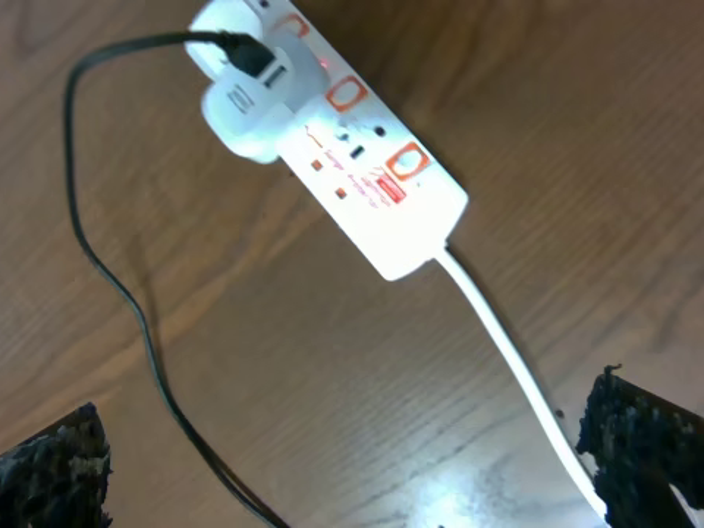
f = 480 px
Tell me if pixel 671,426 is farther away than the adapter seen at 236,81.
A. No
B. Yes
A
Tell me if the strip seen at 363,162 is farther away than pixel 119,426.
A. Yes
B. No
B
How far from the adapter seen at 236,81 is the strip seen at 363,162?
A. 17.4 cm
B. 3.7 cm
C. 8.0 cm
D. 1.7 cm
C
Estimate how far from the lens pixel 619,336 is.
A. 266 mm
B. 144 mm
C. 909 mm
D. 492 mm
A
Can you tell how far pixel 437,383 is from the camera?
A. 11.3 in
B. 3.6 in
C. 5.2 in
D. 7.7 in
A
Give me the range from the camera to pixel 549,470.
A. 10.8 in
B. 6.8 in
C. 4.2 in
A
